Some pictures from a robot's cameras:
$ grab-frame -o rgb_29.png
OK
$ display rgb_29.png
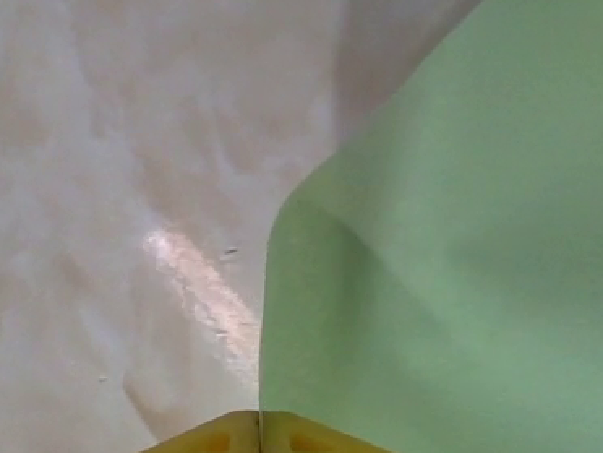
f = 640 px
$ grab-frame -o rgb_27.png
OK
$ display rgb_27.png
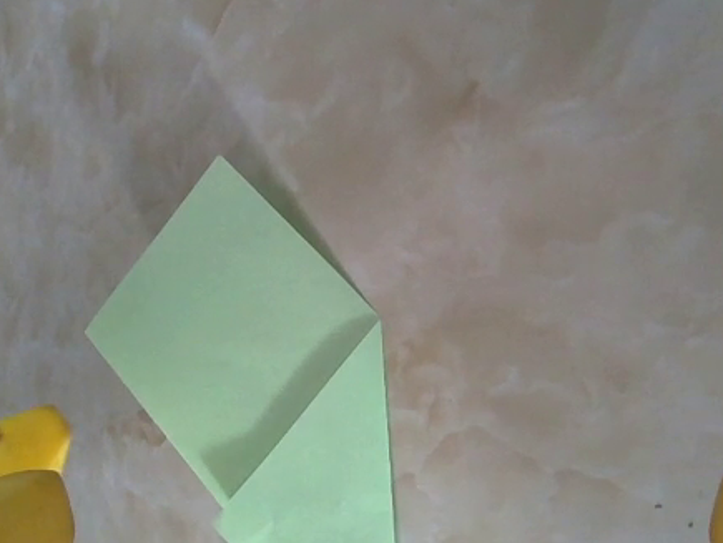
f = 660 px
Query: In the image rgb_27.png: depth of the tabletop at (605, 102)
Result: In camera coordinates, the tabletop at (605, 102) has a depth of 17.1 cm.
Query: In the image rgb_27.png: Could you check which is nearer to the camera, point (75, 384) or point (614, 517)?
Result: Of the two, point (75, 384) and point (614, 517), the one nearest the camera is point (614, 517).
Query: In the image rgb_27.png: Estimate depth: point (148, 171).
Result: Relative to the camera, point (148, 171) sits at a depth of 33.0 cm.
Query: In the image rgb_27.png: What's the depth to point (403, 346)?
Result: The estimated depth of point (403, 346) from the camera is 22.1 cm.
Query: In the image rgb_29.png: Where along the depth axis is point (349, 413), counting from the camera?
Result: Point (349, 413) has a depth from the camera of 11.9 cm.
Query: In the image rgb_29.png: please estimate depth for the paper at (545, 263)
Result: The paper at (545, 263) lies at roughly 10.8 cm from the camera.
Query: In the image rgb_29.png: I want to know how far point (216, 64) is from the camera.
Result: Relative to the camera, point (216, 64) sits at a depth of 13.2 cm.
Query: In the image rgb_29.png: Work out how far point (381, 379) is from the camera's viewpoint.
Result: The estimated depth of point (381, 379) from the camera is 11.6 cm.
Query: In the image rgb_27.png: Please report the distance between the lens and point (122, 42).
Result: The camera's distance to point (122, 42) comes out to 34.6 cm.
